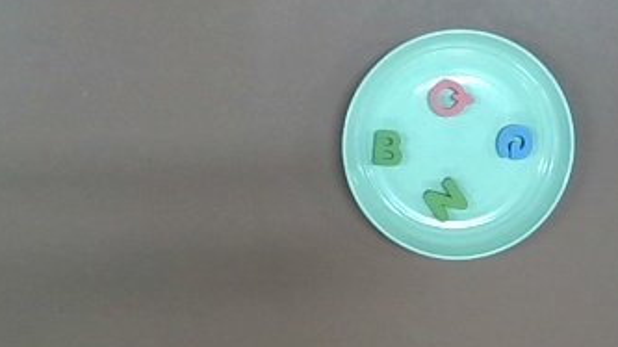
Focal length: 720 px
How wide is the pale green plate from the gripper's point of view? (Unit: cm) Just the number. 19.7
